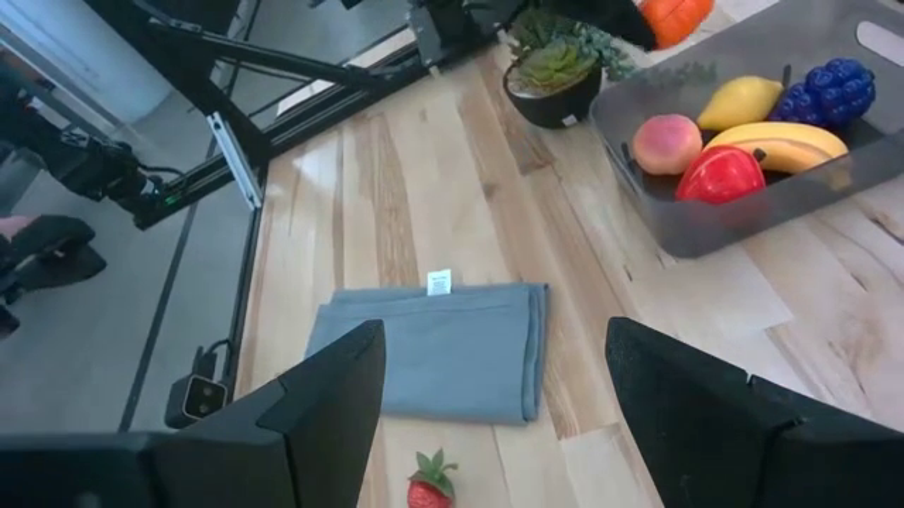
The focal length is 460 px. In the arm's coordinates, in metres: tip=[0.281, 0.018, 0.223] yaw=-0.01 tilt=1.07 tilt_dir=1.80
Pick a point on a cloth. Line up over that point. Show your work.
Cloth: at (466, 336)
Going straight down, the gripper lands at: (626, 506)
Error right in the image ≈ -0.099 m
Error up in the image ≈ 0.134 m
Image right, in the arm's axes = (cos(yaw), sin(yaw)) = (cos(-0.01), sin(-0.01)) = (1.000, -0.010)
Image up, in the arm's axes = (-sin(yaw), cos(yaw)) = (0.010, 1.000)
Move = error right · image right + error up · image up = -0.099 · (1.000, -0.010) + 0.134 · (0.010, 1.000) = (-0.098, 0.135) m
Goal = tip + move = (0.281, 0.018) + (-0.098, 0.135) = (0.183, 0.153) m
Length of the move = √((-0.098)² + 0.135²) = 0.167 m
Lined up already (within 0.02 m)? 0.167 ≥ 0.02, so no
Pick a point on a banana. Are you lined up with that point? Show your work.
Banana: at (798, 146)
Going straight down, the gripper lands at: (626, 506)
Error right in the image ≈ 0.173 m
Error up in the image ≈ 0.213 m
Image right, in the arm's axes = (cos(yaw), sin(yaw)) = (cos(-0.01), sin(-0.01)) = (1.000, -0.010)
Image up, in the arm's axes = (-sin(yaw), cos(yaw)) = (0.010, 1.000)
Move = error right · image right + error up · image up = 0.173 · (1.000, -0.010) + 0.213 · (0.010, 1.000) = (0.175, 0.211) m
Goal = tip + move = (0.281, 0.018) + (0.175, 0.211) = (0.456, 0.229) m
Length of the move = √(0.175² + 0.211²) = 0.274 m
Lined up (within 0.02 m)? 0.274 ≥ 0.02, so no
